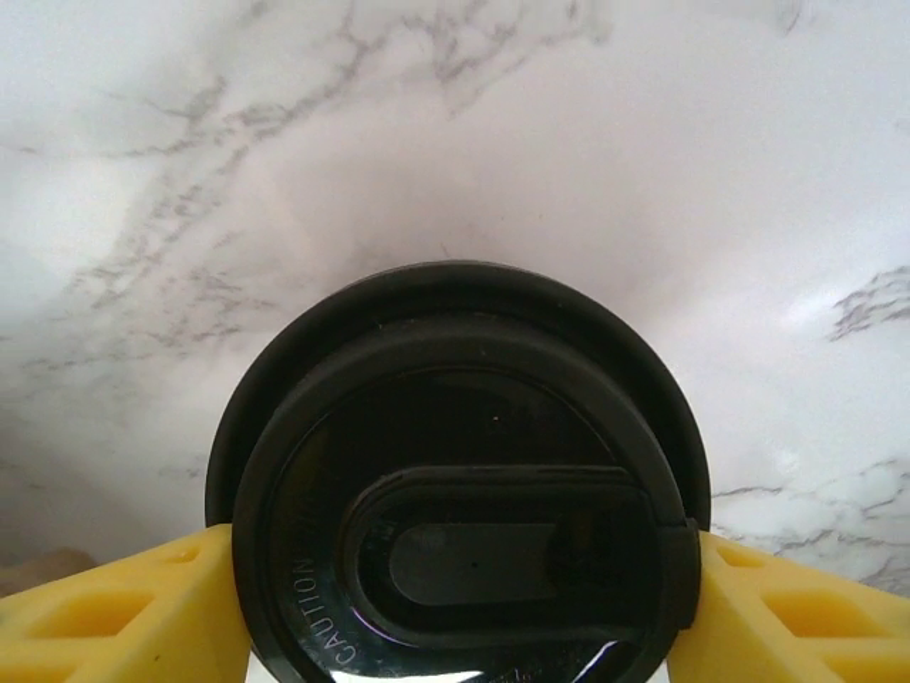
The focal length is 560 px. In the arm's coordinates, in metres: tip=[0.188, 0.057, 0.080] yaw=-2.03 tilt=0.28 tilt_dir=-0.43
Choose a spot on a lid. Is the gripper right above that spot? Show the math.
Lid: at (469, 427)
Going straight down, the gripper lands at: (457, 559)
Offset right in the picture ≈ 0.001 m
Offset up in the picture ≈ 0.024 m
Picture right, in the arm's axes = (cos(yaw), sin(yaw)) = (cos(-2.03), sin(-2.03)) = (-0.443, -0.896)
Picture up, in the arm's axes = (-sin(yaw), cos(yaw)) = (0.896, -0.443)
Move = offset right × picture right + offset up × picture up = 0.001 × (-0.443, -0.896) + 0.024 × (0.896, -0.443) = (0.021, -0.012) m
New position = tip + move = (0.188, 0.057) + (0.021, -0.012) = (0.209, 0.045) m
Distance to move = √(0.021² + (-0.012)²) = 0.024 m
Lined up (within 0.02 m)? 0.024 ≥ 0.02, so no
